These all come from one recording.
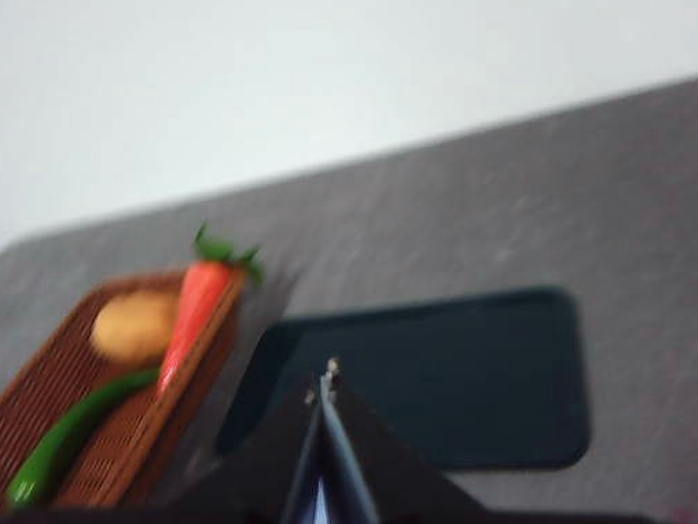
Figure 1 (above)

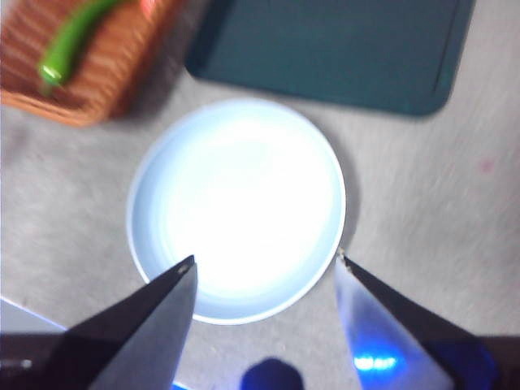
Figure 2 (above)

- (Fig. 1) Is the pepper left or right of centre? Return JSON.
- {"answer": "left"}
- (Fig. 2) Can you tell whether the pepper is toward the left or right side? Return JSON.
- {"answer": "left"}
